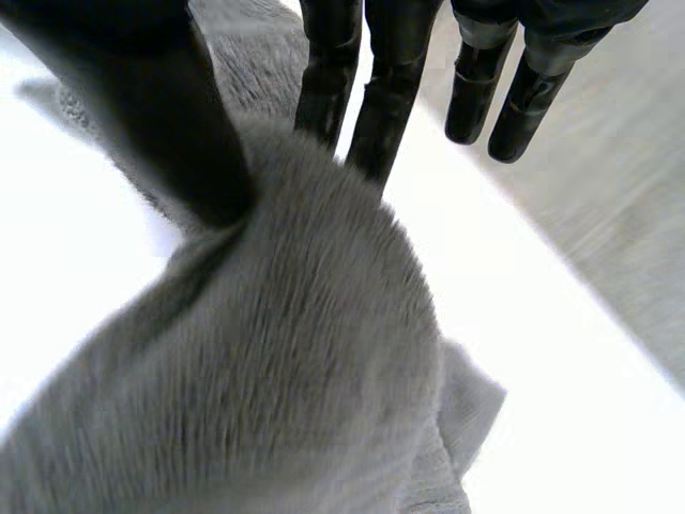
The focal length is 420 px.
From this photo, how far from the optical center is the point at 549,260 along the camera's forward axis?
24.13 inches

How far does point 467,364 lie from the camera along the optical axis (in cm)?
38.6

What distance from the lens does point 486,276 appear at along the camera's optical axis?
1.659 ft

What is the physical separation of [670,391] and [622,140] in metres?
0.336

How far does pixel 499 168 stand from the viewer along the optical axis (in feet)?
2.461

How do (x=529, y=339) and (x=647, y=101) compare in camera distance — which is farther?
(x=647, y=101)

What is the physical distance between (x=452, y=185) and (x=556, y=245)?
192mm

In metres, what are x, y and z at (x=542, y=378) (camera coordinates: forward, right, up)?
(0.419, 0.203, -0.125)

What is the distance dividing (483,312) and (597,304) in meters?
0.241

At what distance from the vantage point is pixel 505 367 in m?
0.407

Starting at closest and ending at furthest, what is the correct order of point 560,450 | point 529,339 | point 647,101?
point 560,450, point 529,339, point 647,101

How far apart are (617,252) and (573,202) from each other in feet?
0.322

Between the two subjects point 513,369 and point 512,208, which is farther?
point 512,208

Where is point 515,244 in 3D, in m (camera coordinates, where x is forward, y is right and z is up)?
(0.601, 0.252, 0.013)

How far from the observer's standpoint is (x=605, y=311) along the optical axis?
57.6 centimetres

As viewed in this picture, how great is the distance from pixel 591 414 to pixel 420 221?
0.897ft

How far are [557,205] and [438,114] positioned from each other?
328 mm

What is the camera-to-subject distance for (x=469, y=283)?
480 mm

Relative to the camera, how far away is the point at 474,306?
0.453m

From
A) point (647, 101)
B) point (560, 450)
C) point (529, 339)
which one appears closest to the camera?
point (560, 450)

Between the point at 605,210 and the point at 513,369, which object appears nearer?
the point at 513,369

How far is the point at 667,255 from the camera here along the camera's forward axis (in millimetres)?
540

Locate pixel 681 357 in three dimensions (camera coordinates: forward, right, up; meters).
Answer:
(0.525, 0.430, -0.130)
